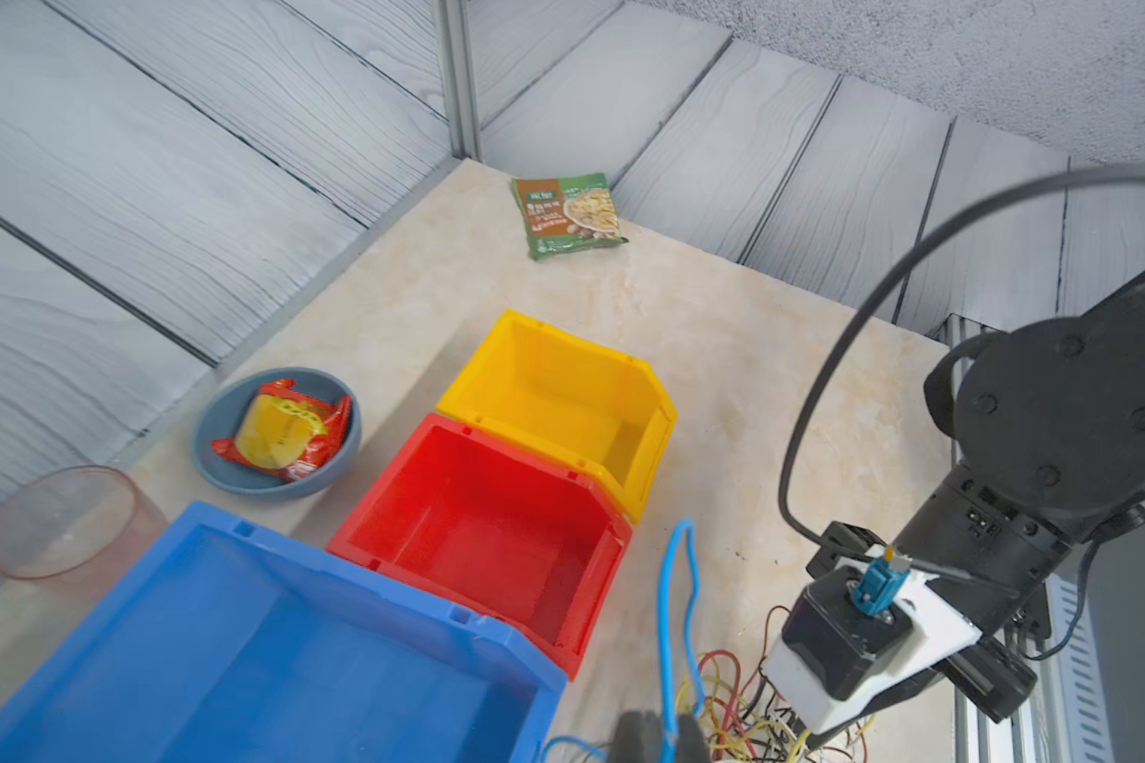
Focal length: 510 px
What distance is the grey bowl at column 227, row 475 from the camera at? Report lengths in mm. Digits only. 389
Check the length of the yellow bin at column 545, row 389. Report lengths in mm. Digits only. 180
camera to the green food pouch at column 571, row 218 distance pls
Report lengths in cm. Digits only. 65
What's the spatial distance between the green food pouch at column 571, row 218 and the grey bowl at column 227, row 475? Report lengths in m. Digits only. 0.45
